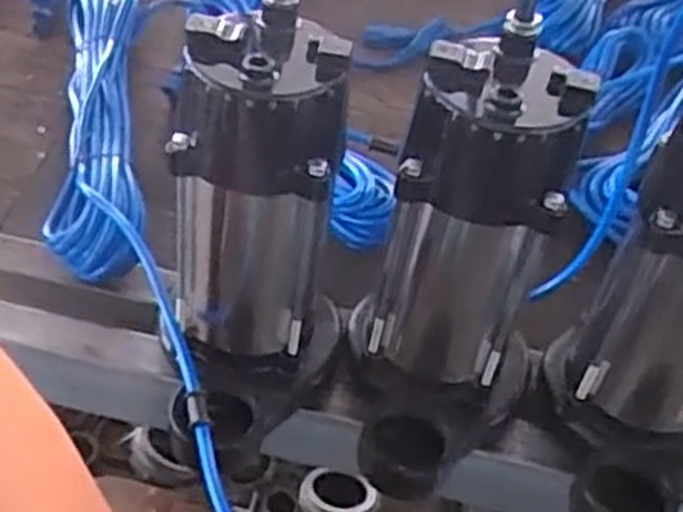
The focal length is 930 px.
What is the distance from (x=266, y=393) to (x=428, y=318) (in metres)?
0.116

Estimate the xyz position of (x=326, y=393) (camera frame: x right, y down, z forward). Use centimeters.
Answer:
(-1.0, 8.9, 60.0)

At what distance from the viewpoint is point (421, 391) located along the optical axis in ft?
1.947

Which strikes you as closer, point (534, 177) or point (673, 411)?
point (534, 177)

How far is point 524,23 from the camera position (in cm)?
48.5

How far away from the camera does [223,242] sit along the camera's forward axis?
525mm

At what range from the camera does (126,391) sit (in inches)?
24.08

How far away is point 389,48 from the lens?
917 millimetres

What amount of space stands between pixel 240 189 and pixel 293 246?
5.0 centimetres

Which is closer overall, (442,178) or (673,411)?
(442,178)

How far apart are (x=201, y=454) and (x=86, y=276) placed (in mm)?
185

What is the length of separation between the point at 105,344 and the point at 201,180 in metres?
0.187

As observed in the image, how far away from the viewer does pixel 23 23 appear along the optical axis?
86.5cm

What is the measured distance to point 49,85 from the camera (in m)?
0.822

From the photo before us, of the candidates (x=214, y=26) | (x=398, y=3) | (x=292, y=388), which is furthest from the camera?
(x=398, y=3)

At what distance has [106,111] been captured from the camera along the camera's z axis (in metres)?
0.730

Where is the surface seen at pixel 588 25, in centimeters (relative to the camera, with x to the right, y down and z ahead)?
(23.9, -22.5, 93.1)

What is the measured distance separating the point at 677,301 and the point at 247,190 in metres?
0.255

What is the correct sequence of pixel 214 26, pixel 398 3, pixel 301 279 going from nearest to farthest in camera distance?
1. pixel 214 26
2. pixel 301 279
3. pixel 398 3

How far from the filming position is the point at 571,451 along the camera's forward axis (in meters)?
0.599

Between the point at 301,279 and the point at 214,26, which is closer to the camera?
the point at 214,26

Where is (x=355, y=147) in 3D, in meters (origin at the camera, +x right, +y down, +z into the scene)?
(0.010, -0.084, 0.726)

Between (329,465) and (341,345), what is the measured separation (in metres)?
0.092
